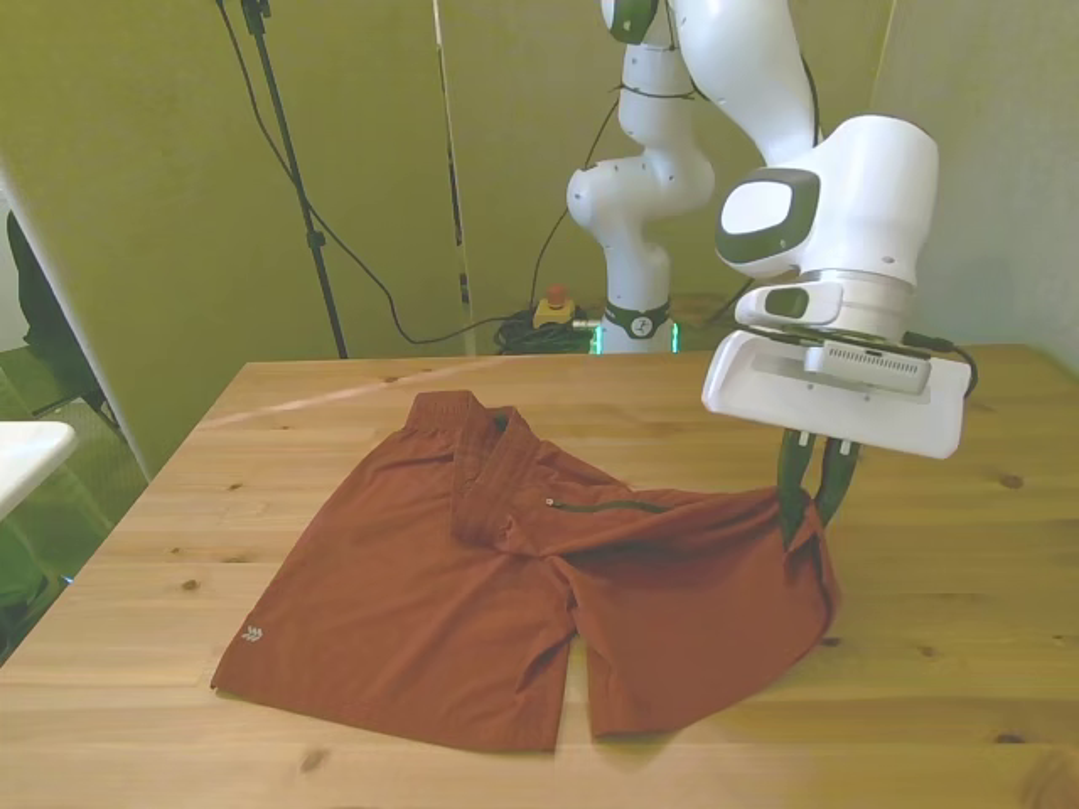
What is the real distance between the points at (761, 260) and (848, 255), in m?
0.077
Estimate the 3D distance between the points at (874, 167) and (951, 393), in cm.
18.2
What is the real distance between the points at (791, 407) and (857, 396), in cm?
5.0
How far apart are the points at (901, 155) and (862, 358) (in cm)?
15.1
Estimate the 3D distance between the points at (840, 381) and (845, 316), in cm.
5.5
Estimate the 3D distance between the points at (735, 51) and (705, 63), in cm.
3.1
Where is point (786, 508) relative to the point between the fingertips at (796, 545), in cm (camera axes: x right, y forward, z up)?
-1.1, -0.7, 3.1
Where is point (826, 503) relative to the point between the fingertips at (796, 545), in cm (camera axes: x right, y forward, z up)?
1.9, -1.3, 3.6
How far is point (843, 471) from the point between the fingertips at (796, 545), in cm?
7.1
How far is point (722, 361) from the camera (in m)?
0.525
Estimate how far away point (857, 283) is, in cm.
49.4
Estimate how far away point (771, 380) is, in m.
0.524
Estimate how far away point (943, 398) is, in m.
0.510
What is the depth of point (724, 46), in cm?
63.3
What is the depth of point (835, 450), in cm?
52.6
